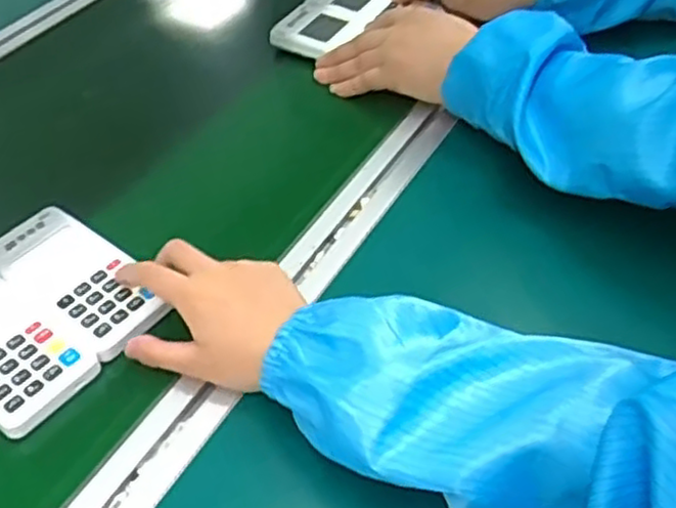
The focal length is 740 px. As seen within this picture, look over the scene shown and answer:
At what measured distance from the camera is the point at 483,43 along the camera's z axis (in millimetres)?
580

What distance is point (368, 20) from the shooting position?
749mm

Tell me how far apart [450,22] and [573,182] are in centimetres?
21.2

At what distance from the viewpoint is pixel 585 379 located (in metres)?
0.40

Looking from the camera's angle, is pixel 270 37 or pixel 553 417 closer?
pixel 553 417

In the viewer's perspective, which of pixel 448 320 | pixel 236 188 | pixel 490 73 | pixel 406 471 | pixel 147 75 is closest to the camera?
pixel 406 471

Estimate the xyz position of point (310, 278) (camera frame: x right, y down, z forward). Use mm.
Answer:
(-20, 17, 536)

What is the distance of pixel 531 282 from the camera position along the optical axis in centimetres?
60.3

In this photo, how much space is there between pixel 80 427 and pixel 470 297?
0.33 m

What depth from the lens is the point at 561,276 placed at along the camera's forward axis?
58.6 cm

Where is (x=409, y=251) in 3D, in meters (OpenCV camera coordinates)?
(0.064, -0.002, 0.666)

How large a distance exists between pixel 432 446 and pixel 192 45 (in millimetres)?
516

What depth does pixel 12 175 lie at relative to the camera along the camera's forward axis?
67.1 centimetres

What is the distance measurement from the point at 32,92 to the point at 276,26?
250 millimetres

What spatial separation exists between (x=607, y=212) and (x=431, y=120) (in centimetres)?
18.2

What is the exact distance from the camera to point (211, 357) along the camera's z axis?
0.45 metres

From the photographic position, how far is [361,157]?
2.071 ft

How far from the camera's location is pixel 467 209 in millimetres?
634

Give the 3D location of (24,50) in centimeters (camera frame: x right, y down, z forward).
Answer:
(-31.0, -20.1, 71.9)

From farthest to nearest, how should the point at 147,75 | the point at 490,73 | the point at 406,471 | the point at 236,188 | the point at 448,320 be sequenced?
1. the point at 147,75
2. the point at 236,188
3. the point at 490,73
4. the point at 448,320
5. the point at 406,471

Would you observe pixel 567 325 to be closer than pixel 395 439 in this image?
No

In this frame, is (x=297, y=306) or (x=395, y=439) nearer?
(x=395, y=439)
